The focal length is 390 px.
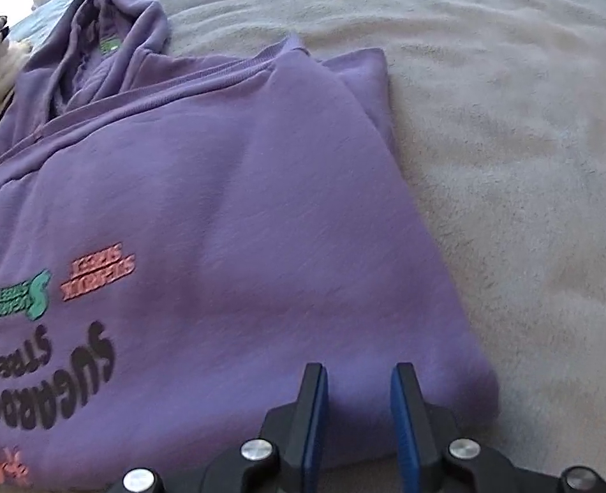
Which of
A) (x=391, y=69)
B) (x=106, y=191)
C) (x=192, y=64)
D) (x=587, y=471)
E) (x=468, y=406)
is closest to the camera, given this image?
(x=587, y=471)

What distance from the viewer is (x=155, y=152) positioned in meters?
0.212

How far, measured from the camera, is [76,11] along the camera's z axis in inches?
15.40

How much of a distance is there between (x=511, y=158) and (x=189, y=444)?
0.693 feet

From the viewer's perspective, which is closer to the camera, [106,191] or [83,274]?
[83,274]

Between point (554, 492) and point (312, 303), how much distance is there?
0.356 ft

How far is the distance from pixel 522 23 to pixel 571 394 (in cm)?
31.6

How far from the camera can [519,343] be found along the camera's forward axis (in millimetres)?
139

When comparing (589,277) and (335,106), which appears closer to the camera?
(589,277)

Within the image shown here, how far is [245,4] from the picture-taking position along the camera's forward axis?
0.379 metres

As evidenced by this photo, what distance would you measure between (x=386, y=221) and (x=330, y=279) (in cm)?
3.3

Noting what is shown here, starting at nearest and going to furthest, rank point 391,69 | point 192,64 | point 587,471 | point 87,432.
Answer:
point 587,471, point 87,432, point 391,69, point 192,64

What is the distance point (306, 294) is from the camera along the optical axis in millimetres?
152

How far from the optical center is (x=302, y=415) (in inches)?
3.57

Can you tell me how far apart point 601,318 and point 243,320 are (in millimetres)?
156

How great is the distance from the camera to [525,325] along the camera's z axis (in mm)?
142

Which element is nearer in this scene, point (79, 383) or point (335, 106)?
point (79, 383)

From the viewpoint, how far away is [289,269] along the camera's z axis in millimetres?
158

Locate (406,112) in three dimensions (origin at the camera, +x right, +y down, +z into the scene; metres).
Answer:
(0.062, -0.085, 0.229)

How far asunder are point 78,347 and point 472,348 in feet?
0.558

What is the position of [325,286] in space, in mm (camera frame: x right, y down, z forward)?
(8, 15, 151)

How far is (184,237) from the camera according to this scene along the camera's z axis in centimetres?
17.5

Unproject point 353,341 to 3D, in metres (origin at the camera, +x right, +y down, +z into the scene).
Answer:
(0.018, 0.034, 0.138)
